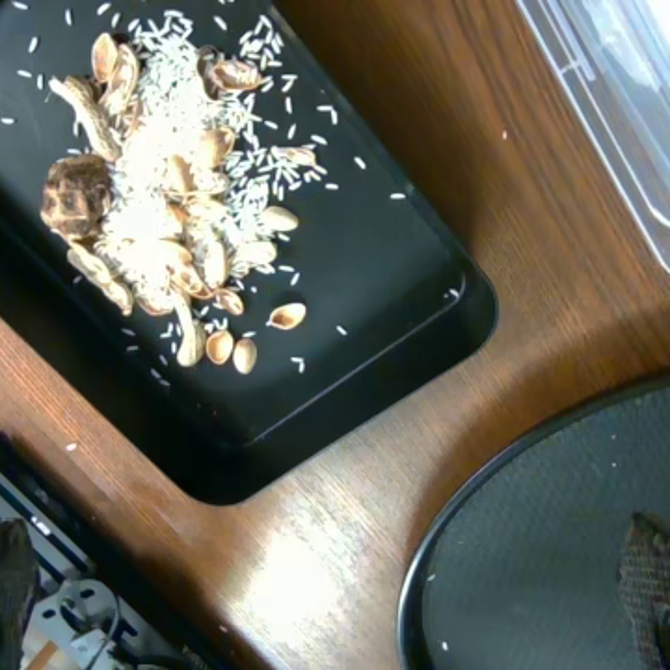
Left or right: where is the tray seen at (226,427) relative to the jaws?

Left!

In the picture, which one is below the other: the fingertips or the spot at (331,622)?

The spot at (331,622) appears below the fingertips in the picture.

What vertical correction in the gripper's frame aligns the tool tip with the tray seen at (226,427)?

It's 12.3 centimetres down.

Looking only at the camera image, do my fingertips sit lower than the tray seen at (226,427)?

Yes.

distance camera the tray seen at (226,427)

I'd estimate 34.0 centimetres.

